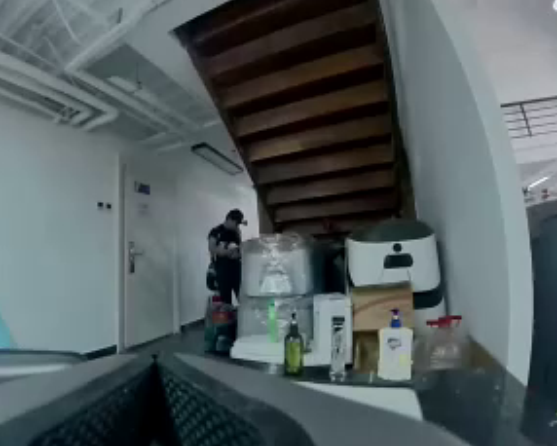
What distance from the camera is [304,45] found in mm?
1819

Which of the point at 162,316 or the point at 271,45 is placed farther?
the point at 162,316

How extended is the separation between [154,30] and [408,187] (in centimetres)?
254.7

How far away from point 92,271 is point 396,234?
2.392 m

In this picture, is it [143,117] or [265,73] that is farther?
[143,117]

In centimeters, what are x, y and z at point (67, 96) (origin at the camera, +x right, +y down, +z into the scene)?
(-159.9, -104.1, 179.3)

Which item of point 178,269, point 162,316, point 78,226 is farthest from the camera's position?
point 178,269

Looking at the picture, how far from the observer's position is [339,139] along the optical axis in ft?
7.696

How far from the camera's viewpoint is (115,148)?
104.81 inches

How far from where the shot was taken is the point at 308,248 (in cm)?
205.9

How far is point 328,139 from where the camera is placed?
7.766 ft

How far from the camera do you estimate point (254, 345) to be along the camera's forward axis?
5.230ft

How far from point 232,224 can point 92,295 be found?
192.9 centimetres

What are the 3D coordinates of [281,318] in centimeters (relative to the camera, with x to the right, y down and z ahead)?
(3.8, 62.7, 197.0)

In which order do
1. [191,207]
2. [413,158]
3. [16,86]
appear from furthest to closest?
1. [191,207]
2. [413,158]
3. [16,86]

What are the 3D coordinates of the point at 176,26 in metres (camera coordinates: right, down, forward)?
(-0.543, -1.221, 1.526)

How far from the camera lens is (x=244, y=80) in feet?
6.848

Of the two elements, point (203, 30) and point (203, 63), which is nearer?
point (203, 30)

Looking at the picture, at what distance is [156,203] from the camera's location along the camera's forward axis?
322.8 cm

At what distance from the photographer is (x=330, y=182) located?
9.161 ft

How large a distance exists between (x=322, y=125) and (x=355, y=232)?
94.1 centimetres

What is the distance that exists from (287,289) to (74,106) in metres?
2.189

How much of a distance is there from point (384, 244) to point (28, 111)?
277.3 centimetres
